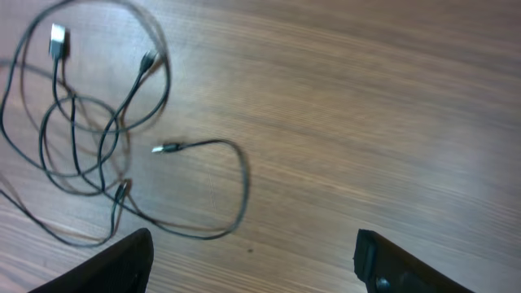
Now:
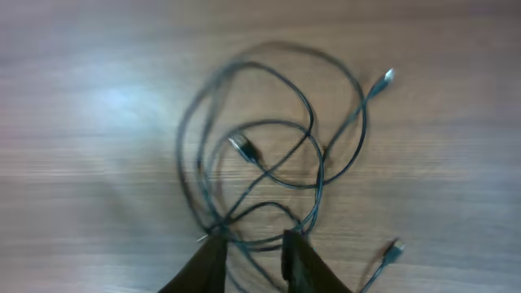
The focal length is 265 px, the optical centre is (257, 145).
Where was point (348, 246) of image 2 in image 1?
[263, 231]
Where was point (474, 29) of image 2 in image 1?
[438, 69]
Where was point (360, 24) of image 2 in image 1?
[331, 30]
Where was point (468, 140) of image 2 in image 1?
[393, 172]
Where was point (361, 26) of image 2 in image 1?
[331, 33]
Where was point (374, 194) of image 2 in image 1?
[296, 196]
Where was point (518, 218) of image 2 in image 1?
[408, 245]
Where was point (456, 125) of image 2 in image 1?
[388, 156]
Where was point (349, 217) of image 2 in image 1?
[270, 209]
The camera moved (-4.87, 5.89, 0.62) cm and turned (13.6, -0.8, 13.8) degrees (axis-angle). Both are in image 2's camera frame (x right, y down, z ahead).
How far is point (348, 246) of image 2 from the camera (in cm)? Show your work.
Same point in image 1: (263, 231)
Lens distortion: small
With the camera's turn undone = (263, 231) rotated by (-13.6, 0.8, -13.8) degrees = (298, 302)
Parallax in y = 302 - 246 = 56 px
Pixels from centre = 302 - 145 = 157 px
Depth = (focal length * move down - pixels from centre * move ahead) / parallax = (265 * 5.89 - 157 * 0.62) / 56 = (1560.85 - 97.34) / 56 = 1463.51 / 56 = 26.1 cm
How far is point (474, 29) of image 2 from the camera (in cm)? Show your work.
Same point in image 1: (438, 69)
Lens distortion: small
With the camera's turn undone = (438, 69) rotated by (-13.6, 0.8, -13.8) degrees = (418, 94)
Parallax in y = 94 - 29 = 65 px
Pixels from centre = 94 - 145 = -51 px
Depth = (focal length * move down - pixels from centre * move ahead) / parallax = (265 * 5.89 - (-51) * 0.62) / 65 = (1560.85 - (-31.62)) / 65 = 1592.47 / 65 = 24.5 cm
